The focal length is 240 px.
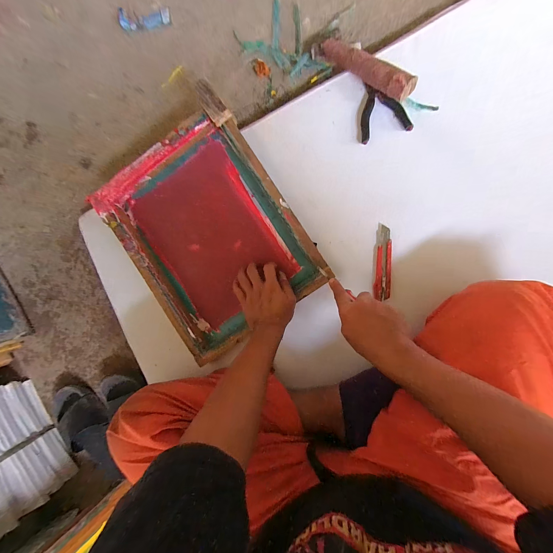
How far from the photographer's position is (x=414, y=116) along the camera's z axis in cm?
49.6

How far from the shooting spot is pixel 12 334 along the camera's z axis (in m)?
0.611

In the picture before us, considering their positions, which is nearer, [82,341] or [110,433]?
[110,433]

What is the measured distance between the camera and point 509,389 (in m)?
0.336

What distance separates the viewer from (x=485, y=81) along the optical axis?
484mm

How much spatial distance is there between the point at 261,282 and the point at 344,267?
18.6cm

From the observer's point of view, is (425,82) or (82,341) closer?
(425,82)

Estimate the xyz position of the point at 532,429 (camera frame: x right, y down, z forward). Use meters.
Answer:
(0.271, 0.162, 0.258)

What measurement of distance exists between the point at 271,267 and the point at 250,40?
20.95 inches

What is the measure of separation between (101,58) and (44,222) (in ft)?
1.436

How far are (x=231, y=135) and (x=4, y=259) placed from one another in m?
0.699

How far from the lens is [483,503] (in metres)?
0.315

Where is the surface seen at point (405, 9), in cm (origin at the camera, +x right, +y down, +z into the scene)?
(27.8, -57.5, 52.7)

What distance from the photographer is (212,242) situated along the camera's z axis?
59.0 centimetres

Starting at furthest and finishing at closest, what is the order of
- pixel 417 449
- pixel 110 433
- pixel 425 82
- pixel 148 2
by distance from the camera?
pixel 148 2, pixel 425 82, pixel 110 433, pixel 417 449

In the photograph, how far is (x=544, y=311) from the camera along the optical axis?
14.14 inches

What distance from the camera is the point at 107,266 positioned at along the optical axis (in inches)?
23.39

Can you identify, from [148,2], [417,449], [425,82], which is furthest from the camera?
[148,2]

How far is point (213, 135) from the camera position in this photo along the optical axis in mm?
545

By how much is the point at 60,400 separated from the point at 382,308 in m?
0.802

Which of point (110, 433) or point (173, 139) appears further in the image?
point (173, 139)

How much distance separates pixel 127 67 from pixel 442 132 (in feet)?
2.448

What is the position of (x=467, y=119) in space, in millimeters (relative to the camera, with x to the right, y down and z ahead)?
(377, -310, 483)
